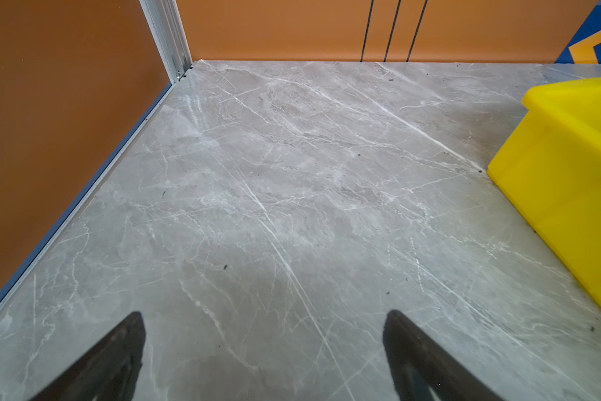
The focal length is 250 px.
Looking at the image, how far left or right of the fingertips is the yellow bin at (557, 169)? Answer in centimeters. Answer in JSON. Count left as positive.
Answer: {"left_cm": -20.5}
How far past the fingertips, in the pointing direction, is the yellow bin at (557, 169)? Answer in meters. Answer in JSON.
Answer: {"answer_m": 0.095}
